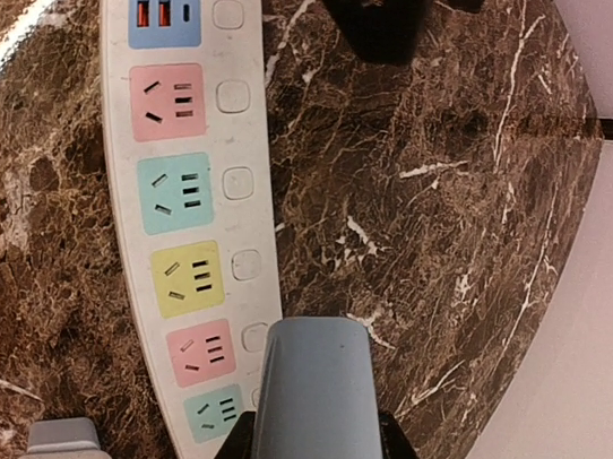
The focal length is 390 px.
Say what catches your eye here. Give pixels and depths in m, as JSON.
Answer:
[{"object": "blue-grey plug", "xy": [310, 400], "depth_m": 0.074}, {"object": "white power strip", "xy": [180, 184], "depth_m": 0.169}]

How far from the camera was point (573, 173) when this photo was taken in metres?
0.46

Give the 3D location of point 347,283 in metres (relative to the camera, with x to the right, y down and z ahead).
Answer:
(0.029, 0.038, 0.271)

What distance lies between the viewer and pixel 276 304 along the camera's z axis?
208 mm

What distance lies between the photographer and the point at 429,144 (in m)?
0.29

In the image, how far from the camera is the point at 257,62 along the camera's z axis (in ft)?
0.58

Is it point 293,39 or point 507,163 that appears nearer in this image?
point 293,39

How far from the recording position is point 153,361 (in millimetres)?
176

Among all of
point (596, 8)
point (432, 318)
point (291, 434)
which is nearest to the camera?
point (291, 434)

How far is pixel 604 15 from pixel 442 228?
440mm

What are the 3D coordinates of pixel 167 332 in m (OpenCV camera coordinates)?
(-0.068, 0.050, 0.178)

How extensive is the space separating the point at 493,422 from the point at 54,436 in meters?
0.55

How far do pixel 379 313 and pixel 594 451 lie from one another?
1.297ft

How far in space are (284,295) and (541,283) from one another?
0.39 metres

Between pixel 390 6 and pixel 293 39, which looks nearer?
pixel 390 6

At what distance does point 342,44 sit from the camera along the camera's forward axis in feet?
0.76

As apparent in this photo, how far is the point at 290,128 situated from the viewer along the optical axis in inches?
8.86

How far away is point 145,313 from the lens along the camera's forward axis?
170 mm
